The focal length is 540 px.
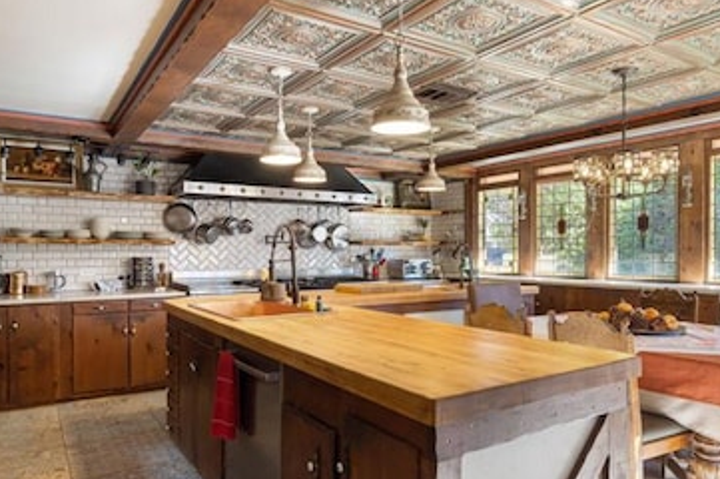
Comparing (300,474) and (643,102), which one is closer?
(300,474)

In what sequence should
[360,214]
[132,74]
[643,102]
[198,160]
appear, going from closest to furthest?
1. [132,74]
2. [643,102]
3. [198,160]
4. [360,214]

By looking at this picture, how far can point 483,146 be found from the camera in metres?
6.49

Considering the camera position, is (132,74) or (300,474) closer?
(300,474)

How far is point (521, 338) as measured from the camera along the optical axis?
2.09m

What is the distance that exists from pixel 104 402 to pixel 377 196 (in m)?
4.12

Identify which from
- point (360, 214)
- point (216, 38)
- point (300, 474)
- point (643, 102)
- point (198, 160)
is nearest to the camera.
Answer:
point (300, 474)

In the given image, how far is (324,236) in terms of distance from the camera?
6.82 metres

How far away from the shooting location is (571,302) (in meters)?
5.62

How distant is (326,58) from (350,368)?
2527 mm

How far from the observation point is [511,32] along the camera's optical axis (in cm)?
313

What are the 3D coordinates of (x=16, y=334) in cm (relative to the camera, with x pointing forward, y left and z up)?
(447, 285, -79)

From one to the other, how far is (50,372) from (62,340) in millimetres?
278

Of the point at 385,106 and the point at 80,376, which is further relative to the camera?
the point at 80,376

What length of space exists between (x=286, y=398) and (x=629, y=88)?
12.2ft

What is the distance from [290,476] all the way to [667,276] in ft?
15.4

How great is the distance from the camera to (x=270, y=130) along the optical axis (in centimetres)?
554

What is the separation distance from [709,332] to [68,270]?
5.42 meters

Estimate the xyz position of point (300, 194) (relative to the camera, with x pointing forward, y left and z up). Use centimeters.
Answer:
(593, 66, 48)

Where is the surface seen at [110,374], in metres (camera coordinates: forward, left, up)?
(4.80, 2.23, -1.21)

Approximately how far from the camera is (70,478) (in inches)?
121

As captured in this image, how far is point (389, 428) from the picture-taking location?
4.53 ft

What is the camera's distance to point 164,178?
19.5 ft
